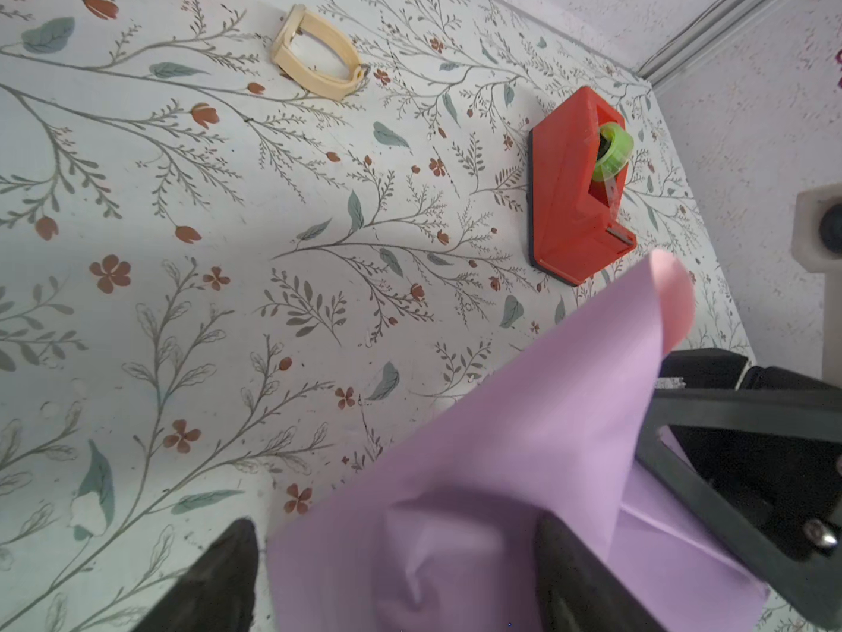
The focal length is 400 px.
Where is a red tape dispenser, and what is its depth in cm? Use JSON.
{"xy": [579, 142], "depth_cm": 34.3}
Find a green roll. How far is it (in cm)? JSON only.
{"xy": [614, 153], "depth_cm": 33.4}
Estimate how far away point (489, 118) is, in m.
0.387
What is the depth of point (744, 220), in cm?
59.4
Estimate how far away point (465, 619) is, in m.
0.090
